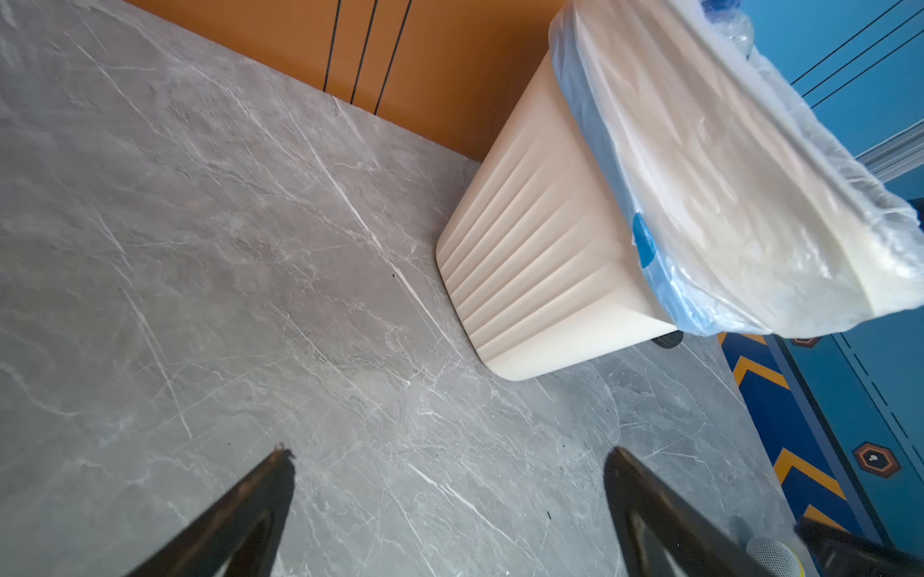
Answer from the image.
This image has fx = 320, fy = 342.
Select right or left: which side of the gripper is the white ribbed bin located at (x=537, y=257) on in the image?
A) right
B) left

A)

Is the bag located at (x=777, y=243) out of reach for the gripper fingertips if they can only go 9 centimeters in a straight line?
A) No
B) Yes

B)

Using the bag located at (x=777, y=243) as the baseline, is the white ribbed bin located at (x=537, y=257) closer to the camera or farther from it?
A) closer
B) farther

B)

